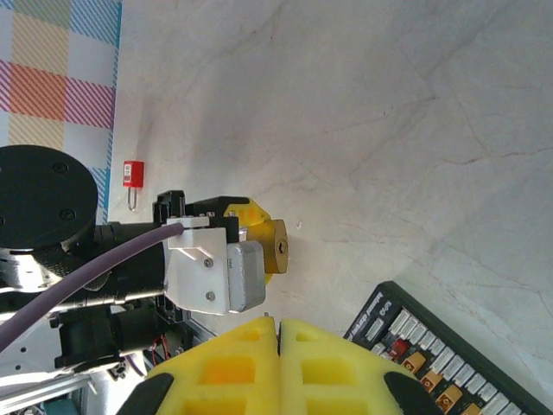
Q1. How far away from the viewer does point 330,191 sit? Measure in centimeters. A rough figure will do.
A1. 31

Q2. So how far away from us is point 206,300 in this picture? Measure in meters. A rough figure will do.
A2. 0.20

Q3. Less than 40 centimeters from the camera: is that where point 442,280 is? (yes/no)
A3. Yes

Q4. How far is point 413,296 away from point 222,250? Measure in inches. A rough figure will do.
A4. 6

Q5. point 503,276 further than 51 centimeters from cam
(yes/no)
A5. No

